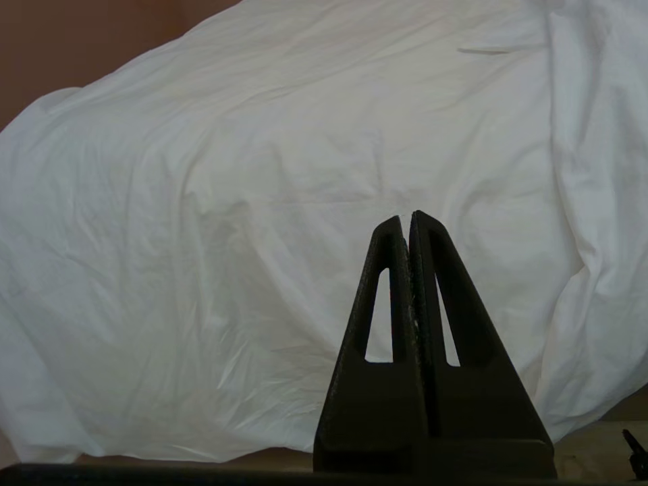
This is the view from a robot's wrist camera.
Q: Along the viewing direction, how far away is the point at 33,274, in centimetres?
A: The camera is 57.7 centimetres from the point at 33,274.
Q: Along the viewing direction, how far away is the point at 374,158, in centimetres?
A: The camera is 45.8 centimetres from the point at 374,158.
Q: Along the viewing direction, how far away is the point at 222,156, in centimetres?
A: The camera is 50.7 centimetres from the point at 222,156.
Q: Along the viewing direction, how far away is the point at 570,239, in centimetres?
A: The camera is 39.4 centimetres from the point at 570,239.
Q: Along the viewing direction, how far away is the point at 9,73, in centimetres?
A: The camera is 156.7 centimetres from the point at 9,73.
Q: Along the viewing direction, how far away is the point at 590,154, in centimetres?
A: The camera is 38.8 centimetres from the point at 590,154.
